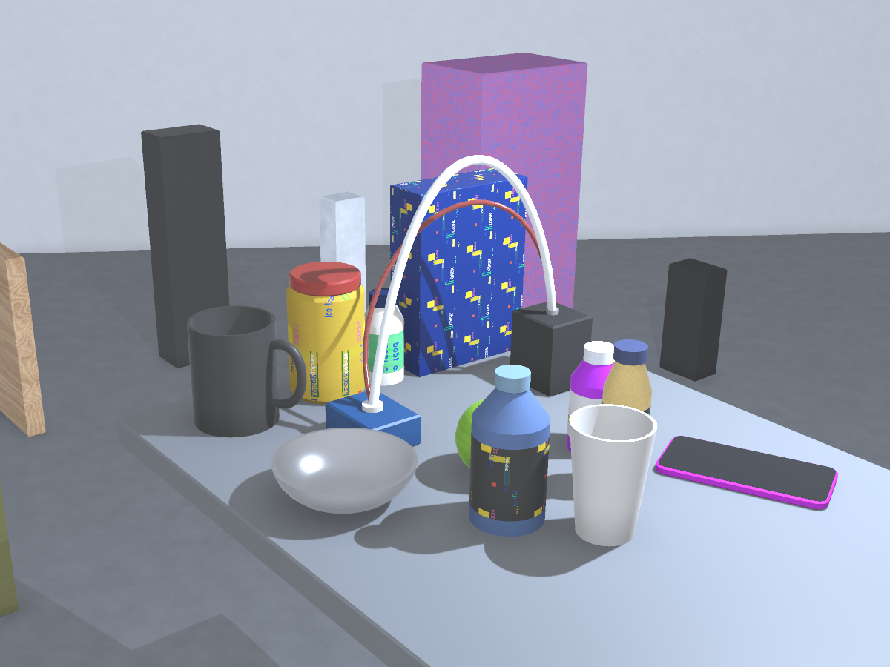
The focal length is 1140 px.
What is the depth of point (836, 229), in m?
4.98
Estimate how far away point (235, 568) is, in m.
2.46
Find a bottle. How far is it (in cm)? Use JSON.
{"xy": [509, 457], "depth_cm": 94.4}
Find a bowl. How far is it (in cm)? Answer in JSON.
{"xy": [344, 468], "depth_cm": 106.5}
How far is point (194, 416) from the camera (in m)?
1.16
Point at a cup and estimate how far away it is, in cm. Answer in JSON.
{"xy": [609, 470], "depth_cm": 92.5}
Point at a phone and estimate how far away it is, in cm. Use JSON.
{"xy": [748, 472], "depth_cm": 106.9}
